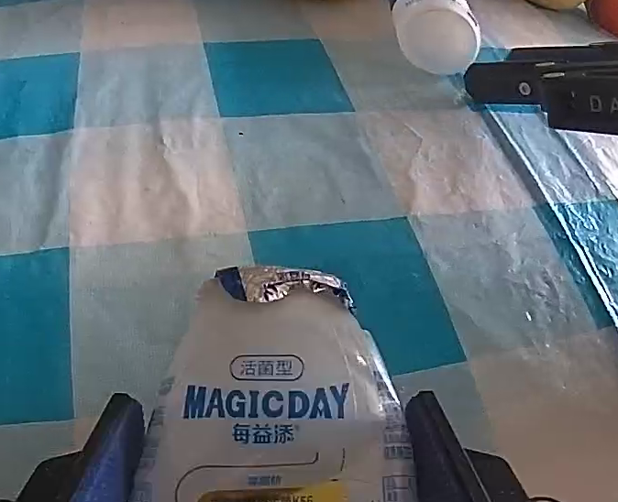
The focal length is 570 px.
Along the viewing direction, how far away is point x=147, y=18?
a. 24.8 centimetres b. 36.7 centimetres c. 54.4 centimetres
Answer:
a
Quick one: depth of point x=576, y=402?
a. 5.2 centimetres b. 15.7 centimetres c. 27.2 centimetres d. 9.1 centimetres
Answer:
b
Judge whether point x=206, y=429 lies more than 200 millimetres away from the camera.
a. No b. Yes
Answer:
a
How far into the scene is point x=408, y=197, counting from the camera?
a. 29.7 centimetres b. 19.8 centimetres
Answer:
b
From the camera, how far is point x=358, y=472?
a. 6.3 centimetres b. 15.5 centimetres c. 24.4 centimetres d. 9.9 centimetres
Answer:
d
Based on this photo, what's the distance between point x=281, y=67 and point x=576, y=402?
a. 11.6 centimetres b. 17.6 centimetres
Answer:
b
